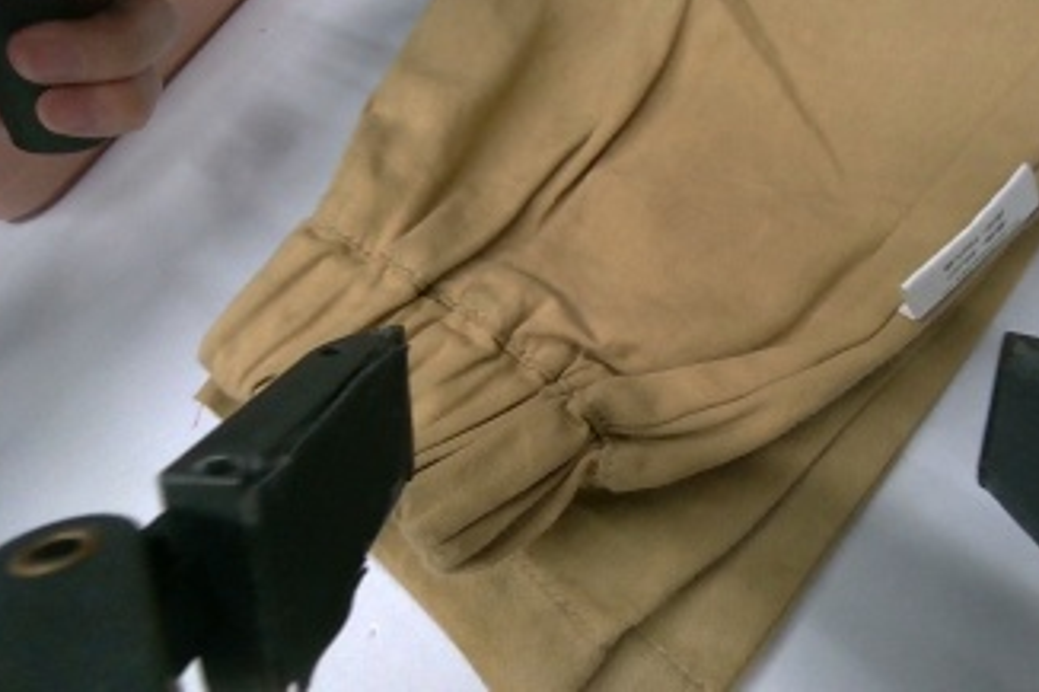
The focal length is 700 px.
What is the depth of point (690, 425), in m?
0.120
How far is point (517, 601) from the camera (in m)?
0.129
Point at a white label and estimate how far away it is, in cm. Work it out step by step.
Position in the image: (970, 240)
Endpoints: (901, 315), (1037, 180)
Apparent size = √((1037 - 901)² + (315 - 180)²) = 192 px
True size ≈ 2.7 cm
Depth = focal length · true size / apparent size = 700 · 2.7 / 192 = 9.8 cm
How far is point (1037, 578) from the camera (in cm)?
11.0
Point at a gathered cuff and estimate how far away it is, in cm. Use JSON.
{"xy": [511, 390], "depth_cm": 12.5}
